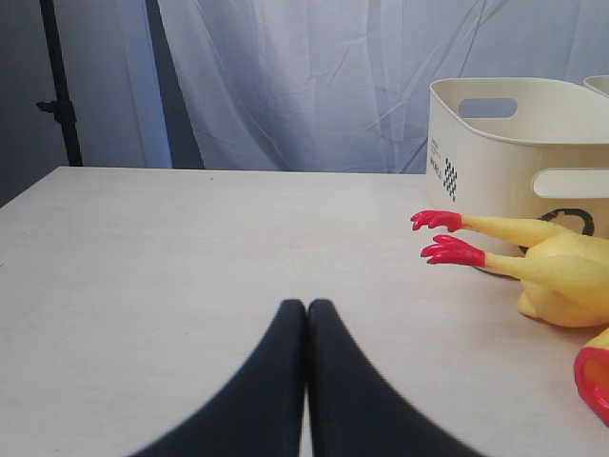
Q: If the hand keeps moving straight where it points, how far until the fingertips are level with the small rubber chicken at [561, 271] (cm)? Roughly is fine. Answer in JSON.
A: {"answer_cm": 21}
Q: sideways move needed to align with the red feet at [449, 249] (cm)? Roughly is fine. Answer in JSON. Use signs: + is right.
A: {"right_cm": 11}
Q: How much reach is still needed along the approach axis to get level with the red feet at [449, 249] (cm)? Roughly is fine. Answer in JSON.
A: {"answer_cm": 22}
